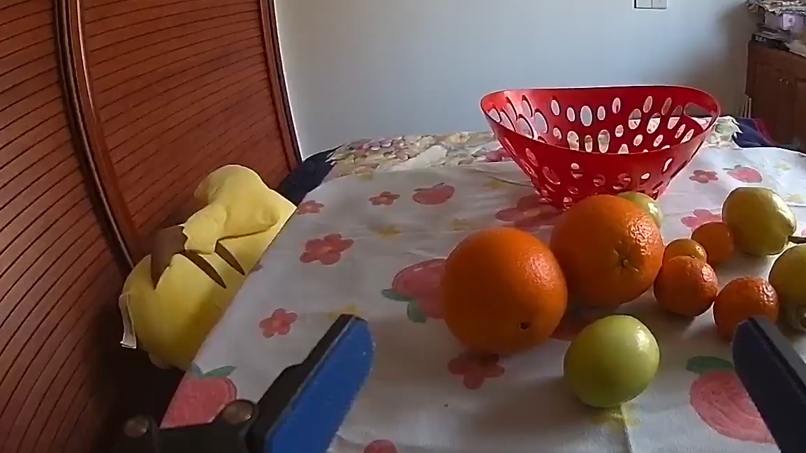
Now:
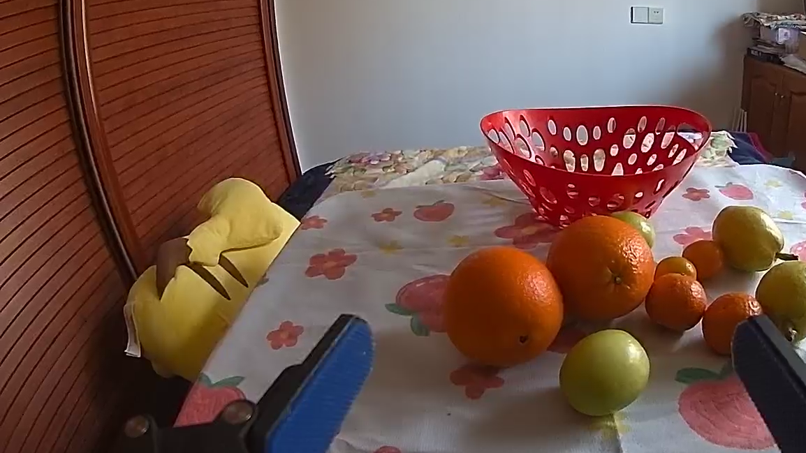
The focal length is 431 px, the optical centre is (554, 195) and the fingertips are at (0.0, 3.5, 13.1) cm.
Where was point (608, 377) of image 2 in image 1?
[615, 366]
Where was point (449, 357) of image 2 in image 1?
[447, 346]
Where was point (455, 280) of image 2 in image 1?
[453, 263]
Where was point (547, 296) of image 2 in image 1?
[550, 280]
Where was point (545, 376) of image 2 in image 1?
[549, 365]
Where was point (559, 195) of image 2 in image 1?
[563, 175]
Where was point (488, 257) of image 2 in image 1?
[488, 239]
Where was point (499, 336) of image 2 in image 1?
[499, 323]
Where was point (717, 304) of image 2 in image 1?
[729, 289]
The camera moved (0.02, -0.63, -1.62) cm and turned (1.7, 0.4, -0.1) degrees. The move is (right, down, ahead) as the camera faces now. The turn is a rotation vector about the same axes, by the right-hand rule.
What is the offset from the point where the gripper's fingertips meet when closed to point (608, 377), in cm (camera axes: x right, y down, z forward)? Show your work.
Match in image 1: (615, 366)
Lens distortion: small
With the camera's turn undone = (615, 366) rotated by (-1.7, -0.4, 0.1) degrees = (612, 381)
Shift in x = 612 - 608 = 4 px, too small to triangulate
Depth by eye ≈ 22.4 cm
Right of the camera ≈ 3.0 cm
Down from the camera ≈ 10.2 cm
From the fingertips = (right, down, depth) - fingertips = (3.0, 10.2, 22.4) - (0.0, 3.5, 13.1) = (3.0, 6.7, 9.3) cm
Between the fingers? no
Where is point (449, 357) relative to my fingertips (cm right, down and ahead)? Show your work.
Match in image 1: (447, 346)
Lens distortion: small
With the camera's turn undone = (447, 346) rotated by (-1.7, -0.4, 0.1) degrees = (442, 361)
Shift in x = 442 - 449 = -7 px, too small to triangulate
Depth by eye ≈ 28.6 cm
Right of the camera ≈ -7.5 cm
Down from the camera ≈ 11.6 cm
From the fingertips = (right, down, depth) - fingertips = (-7.5, 11.6, 28.6) - (0.0, 3.5, 13.1) = (-7.5, 8.1, 15.5) cm
Between the fingers? no
